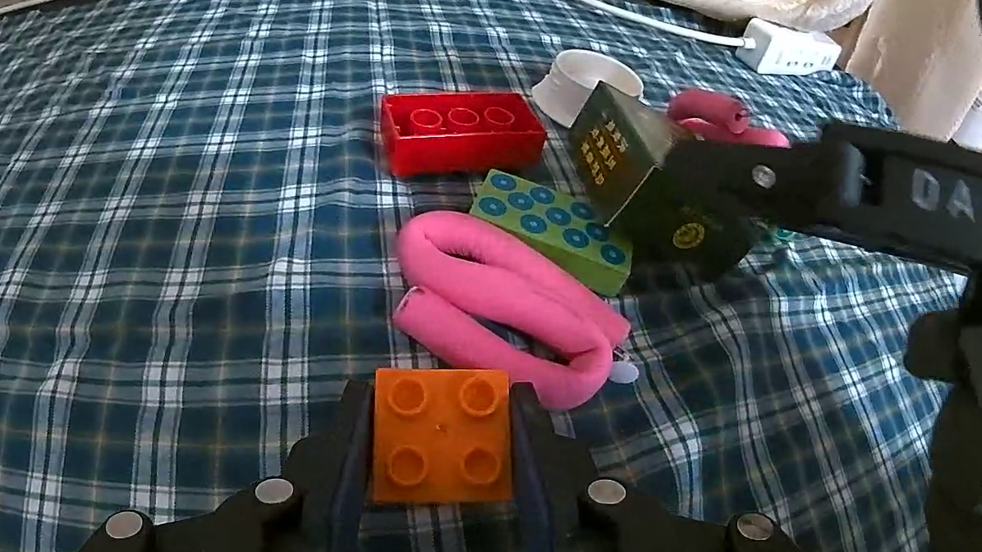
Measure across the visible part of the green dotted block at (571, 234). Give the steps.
True span ≈ 6.2 cm
Endpoints: (485, 180), (629, 270)
Span in pixels = sqrt((629 - 485)^2 + (270 - 180)^2) = 170 px
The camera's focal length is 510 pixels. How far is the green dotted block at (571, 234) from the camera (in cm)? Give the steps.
Depth = focal length * true span / span in pixels = 510 * 6.2 / 170 = 18.6 cm
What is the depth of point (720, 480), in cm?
13.4
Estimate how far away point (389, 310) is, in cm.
16.1
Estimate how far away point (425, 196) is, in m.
0.20
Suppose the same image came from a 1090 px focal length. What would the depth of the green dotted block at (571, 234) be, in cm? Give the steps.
Depth = focal length * true span / span in pixels = 1090 * 6.2 / 170 = 39.8 cm
